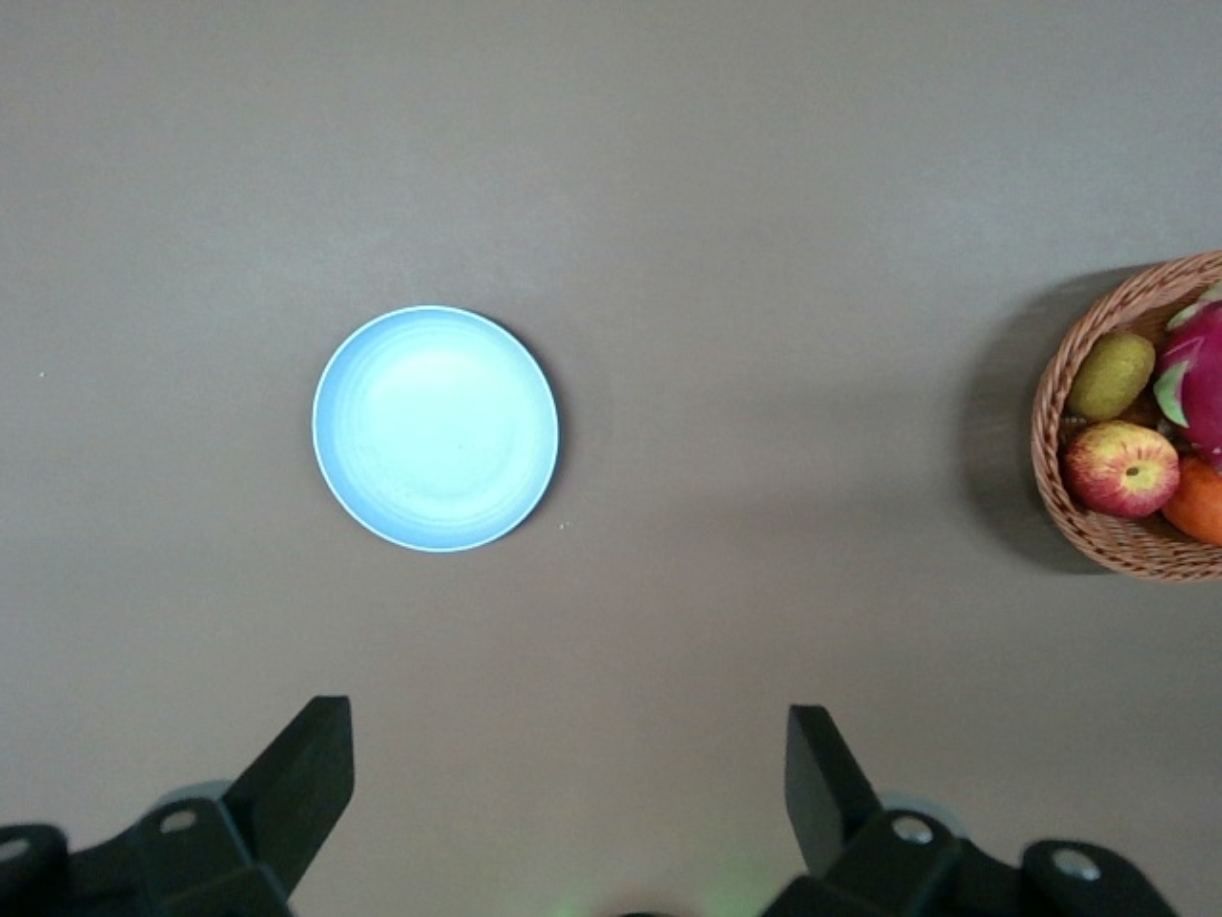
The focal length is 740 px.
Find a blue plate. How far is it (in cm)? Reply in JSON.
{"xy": [434, 409], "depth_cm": 61.0}
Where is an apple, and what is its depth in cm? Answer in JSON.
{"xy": [1121, 467], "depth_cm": 53.1}
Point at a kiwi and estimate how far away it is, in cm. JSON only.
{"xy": [1117, 367], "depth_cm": 52.8}
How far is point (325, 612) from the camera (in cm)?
65.1
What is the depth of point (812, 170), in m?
0.573
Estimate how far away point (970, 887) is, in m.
0.099
